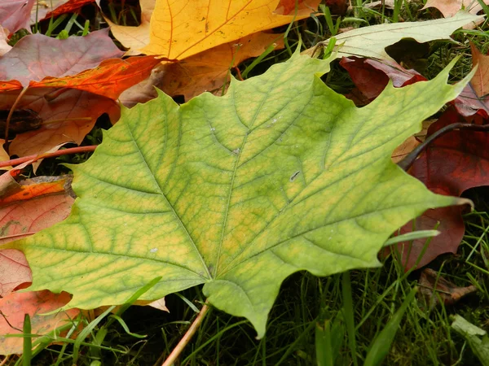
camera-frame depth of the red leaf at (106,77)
Around 35.2 cm
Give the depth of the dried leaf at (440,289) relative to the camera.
Around 29.1 cm
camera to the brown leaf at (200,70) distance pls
Around 37.8 cm
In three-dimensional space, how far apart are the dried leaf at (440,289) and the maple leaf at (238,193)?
Around 7.9 cm
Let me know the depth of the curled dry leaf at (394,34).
Around 34.7 cm
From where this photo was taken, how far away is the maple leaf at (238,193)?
Around 28.5 cm
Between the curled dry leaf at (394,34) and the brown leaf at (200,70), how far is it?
Around 9.0 cm
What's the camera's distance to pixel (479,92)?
Around 32.3 cm
